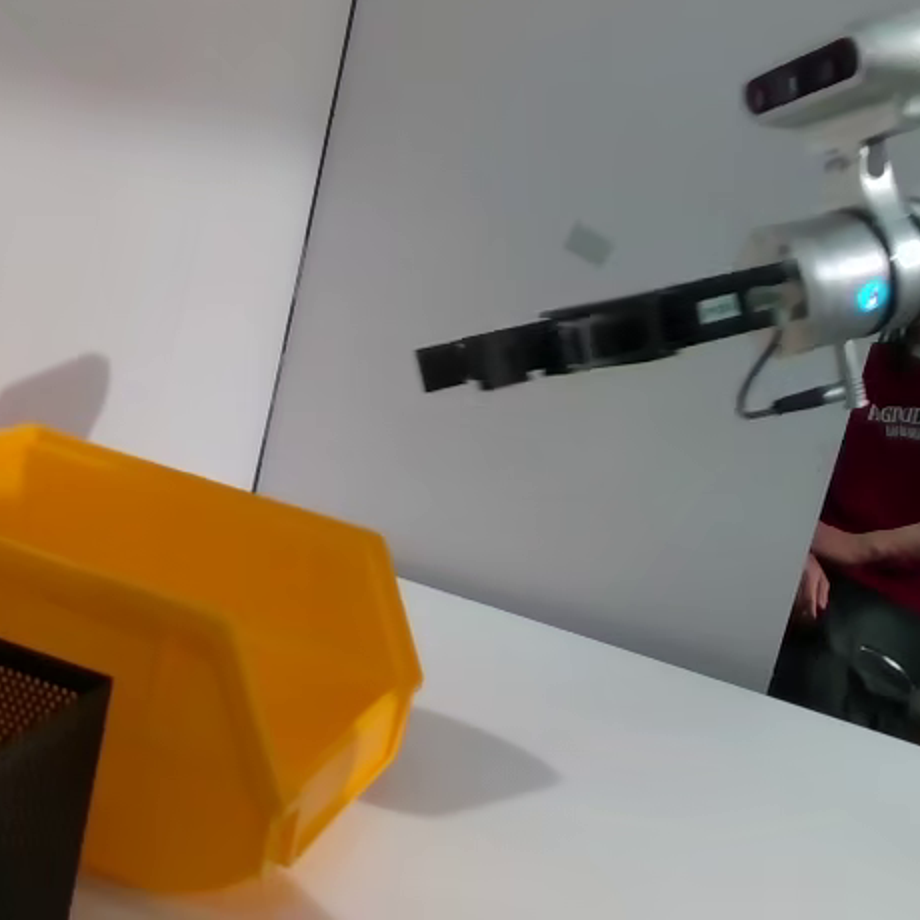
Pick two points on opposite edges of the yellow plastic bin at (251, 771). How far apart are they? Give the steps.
True span ≈ 17.7 cm
Edge pixels: (91, 866), (210, 483)
Span in pixels = √((210 − 91)² + (866 − 483)²) = 401 px
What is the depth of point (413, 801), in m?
0.584
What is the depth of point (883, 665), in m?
2.073
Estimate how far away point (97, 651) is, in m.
0.440
